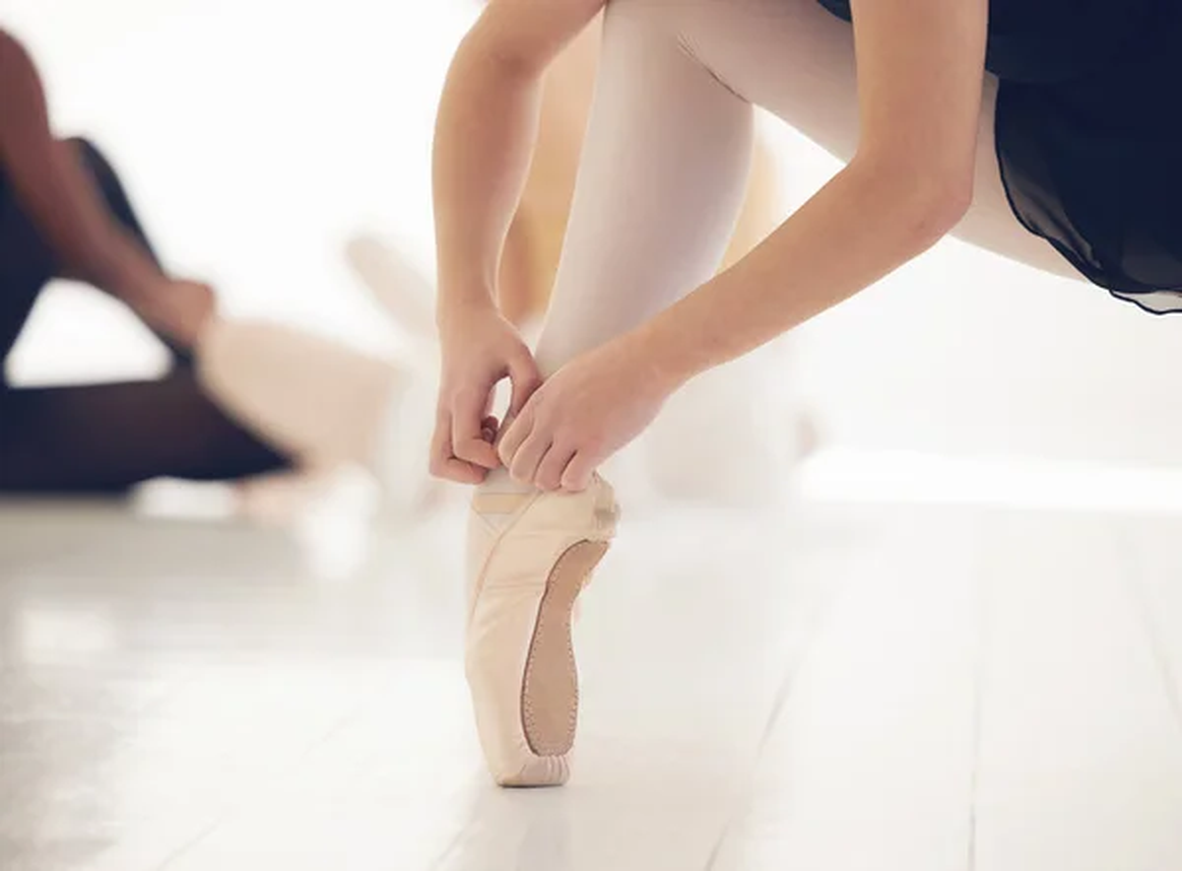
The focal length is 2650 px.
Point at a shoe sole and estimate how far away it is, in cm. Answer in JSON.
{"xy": [556, 655], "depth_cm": 192.2}
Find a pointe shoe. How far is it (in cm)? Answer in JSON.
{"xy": [528, 623], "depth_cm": 189.7}
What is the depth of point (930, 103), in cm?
165.5
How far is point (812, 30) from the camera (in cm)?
184.6
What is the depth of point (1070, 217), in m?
1.844
